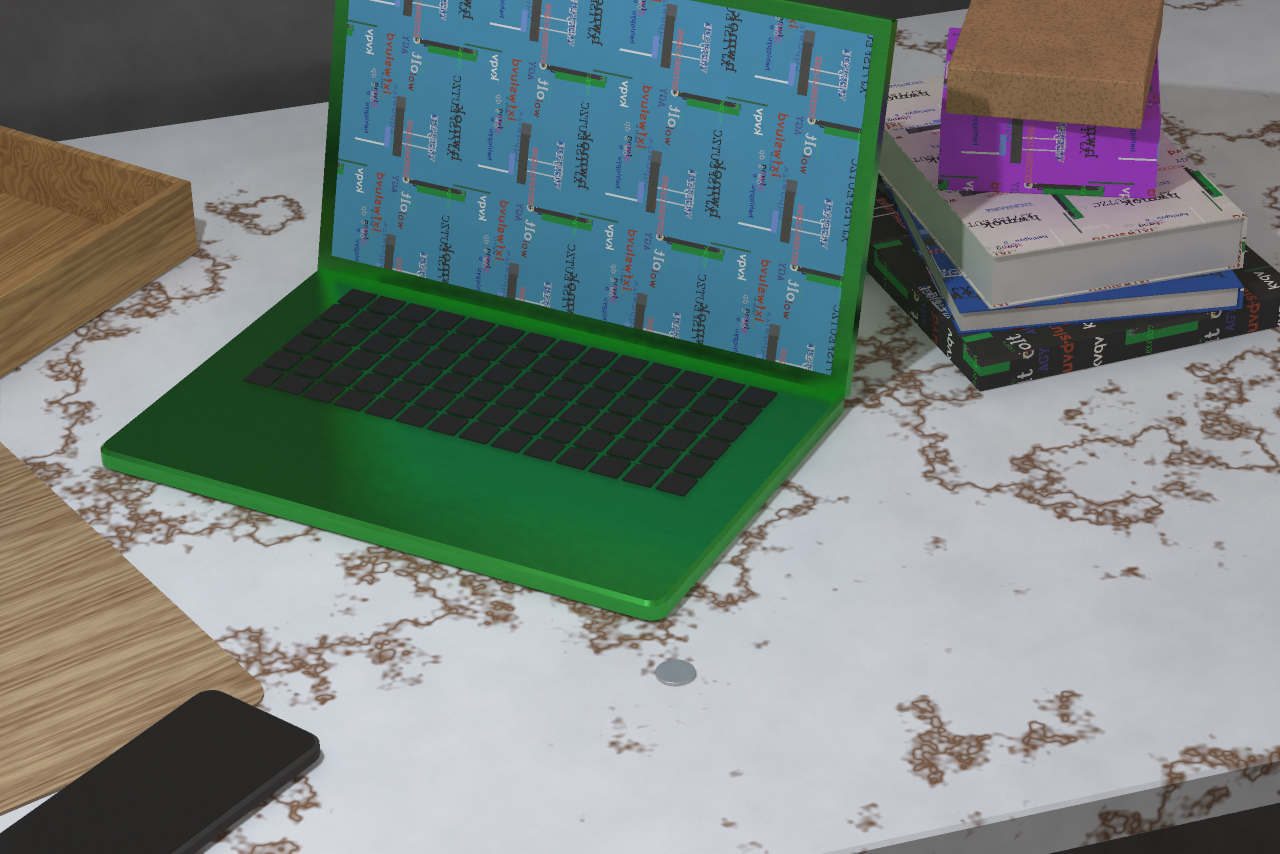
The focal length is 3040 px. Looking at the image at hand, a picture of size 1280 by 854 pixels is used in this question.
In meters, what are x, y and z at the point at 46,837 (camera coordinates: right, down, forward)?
(-0.254, 0.176, 1.305)

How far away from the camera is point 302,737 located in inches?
53.62

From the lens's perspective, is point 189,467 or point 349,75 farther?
point 349,75

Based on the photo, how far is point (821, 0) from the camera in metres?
2.054

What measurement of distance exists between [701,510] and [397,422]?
180mm

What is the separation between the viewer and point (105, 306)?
171.5 cm

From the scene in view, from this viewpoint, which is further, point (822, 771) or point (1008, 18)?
point (1008, 18)

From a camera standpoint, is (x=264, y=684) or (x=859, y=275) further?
(x=859, y=275)

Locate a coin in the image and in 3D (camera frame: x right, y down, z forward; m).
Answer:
[675,672], at (0.016, 0.114, 1.413)

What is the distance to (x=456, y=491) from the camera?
5.020 ft

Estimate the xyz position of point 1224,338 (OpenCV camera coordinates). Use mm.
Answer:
(321, -49, 1672)

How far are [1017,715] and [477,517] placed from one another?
11.60 inches

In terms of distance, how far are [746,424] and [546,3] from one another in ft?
0.828

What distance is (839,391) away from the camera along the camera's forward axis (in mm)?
1605

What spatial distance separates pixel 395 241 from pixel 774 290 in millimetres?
232

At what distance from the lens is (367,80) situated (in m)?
1.688

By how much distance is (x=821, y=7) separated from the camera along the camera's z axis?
1557 mm

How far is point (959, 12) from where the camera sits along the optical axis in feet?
6.731
